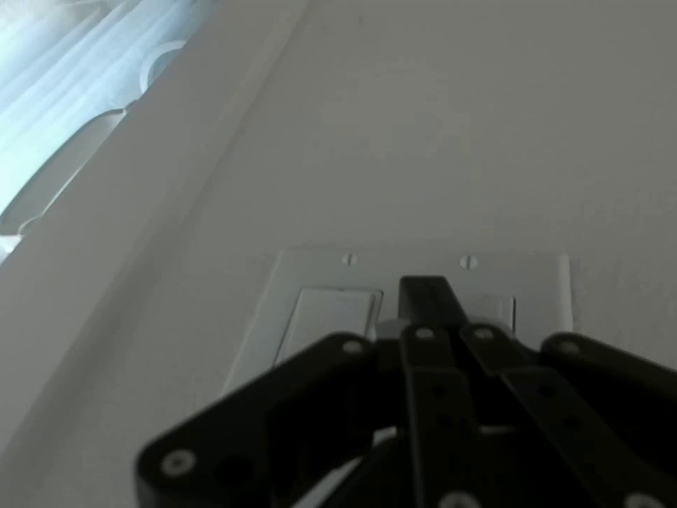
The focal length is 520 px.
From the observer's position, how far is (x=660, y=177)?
0.686 feet

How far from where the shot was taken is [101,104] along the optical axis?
1.218 meters

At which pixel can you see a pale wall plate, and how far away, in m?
[409, 263], 0.201 m

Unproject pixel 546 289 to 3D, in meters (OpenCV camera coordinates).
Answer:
(0.072, 0.012, 0.180)

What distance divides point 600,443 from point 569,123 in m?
0.197

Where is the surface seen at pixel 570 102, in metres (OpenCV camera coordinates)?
(0.113, -0.074, 0.256)

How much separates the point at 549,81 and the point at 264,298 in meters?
0.188

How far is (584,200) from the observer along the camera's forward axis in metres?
0.210

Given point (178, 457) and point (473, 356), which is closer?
point (178, 457)

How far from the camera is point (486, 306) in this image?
179 mm

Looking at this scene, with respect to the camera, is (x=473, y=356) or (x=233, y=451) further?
(x=473, y=356)

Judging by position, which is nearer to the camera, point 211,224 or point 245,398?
point 245,398

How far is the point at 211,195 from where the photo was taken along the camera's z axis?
26.8 cm

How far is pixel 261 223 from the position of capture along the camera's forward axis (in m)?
0.244

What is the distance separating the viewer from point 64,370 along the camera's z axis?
20.2 cm

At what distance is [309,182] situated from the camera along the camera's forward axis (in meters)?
0.257

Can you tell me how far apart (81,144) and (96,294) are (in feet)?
0.797

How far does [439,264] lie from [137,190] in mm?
172
